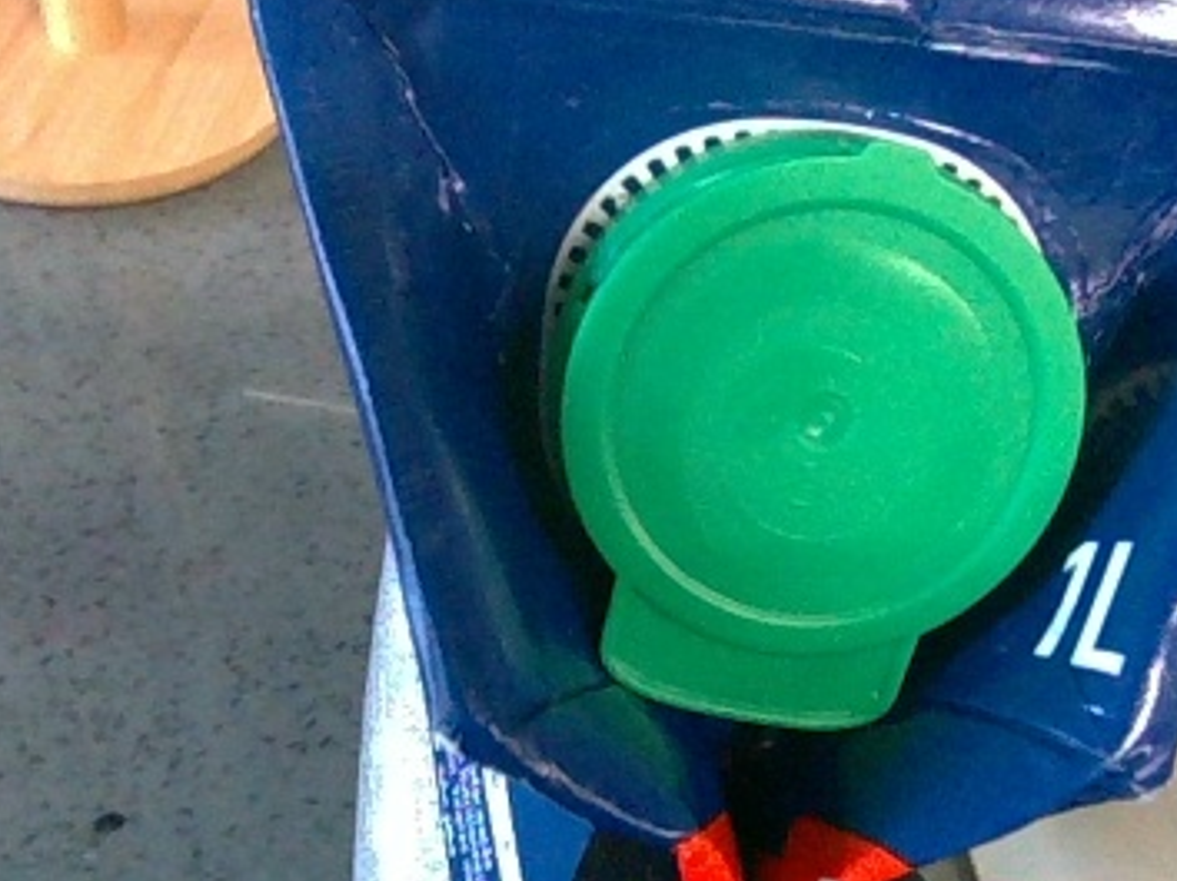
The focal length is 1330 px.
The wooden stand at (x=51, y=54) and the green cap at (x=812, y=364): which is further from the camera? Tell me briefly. Farther: the wooden stand
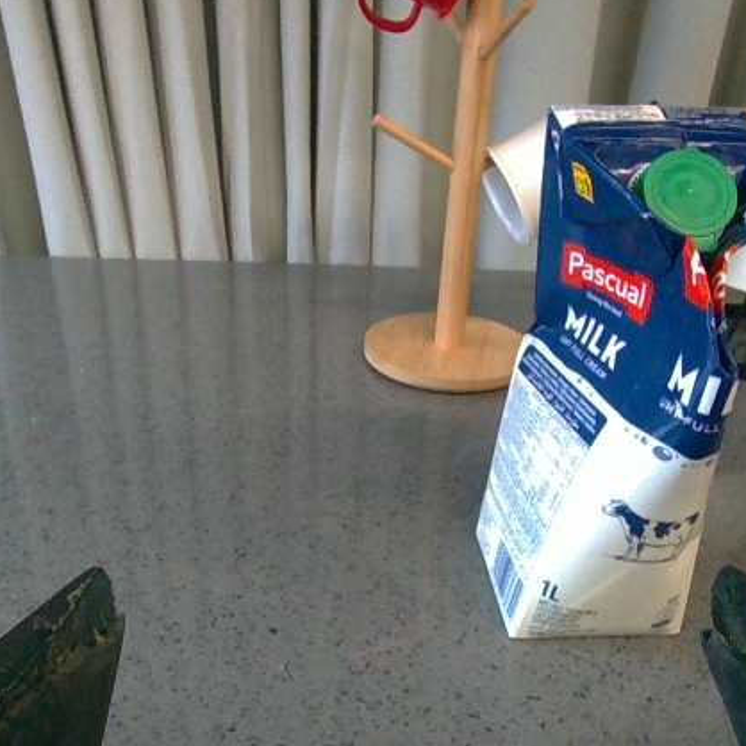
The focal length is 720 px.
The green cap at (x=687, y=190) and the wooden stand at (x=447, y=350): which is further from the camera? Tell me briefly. Farther: the wooden stand
